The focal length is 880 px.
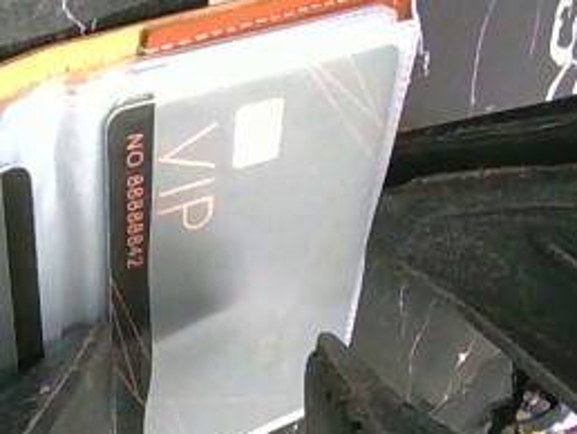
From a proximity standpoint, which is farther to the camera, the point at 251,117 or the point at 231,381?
the point at 231,381

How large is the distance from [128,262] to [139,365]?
0.024 m

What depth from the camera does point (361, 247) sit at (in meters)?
0.177

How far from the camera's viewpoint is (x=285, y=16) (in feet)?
0.450

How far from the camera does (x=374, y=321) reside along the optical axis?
246 millimetres

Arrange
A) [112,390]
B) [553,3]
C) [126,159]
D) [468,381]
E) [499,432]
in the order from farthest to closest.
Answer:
1. [499,432]
2. [468,381]
3. [553,3]
4. [112,390]
5. [126,159]

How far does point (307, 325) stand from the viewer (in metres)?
0.179

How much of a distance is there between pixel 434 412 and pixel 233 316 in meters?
0.192

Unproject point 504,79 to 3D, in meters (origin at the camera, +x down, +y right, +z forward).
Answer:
(-0.036, 0.056, 0.236)

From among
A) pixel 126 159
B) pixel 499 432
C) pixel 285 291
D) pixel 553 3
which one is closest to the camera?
pixel 126 159

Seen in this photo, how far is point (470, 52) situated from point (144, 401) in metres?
0.116

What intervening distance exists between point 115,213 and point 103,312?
1.9 cm

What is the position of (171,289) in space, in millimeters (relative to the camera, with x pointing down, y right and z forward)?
(12, -20, 145)

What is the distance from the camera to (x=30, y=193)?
11.3cm

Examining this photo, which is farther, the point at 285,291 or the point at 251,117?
the point at 285,291

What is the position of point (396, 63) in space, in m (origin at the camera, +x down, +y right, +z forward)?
(-0.026, 0.018, 0.155)

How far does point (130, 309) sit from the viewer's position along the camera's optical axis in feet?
0.461

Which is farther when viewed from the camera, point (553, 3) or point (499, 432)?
point (499, 432)

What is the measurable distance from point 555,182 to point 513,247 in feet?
0.052

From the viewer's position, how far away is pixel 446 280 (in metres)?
0.177

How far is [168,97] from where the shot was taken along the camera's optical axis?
122mm

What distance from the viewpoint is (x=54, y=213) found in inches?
4.67
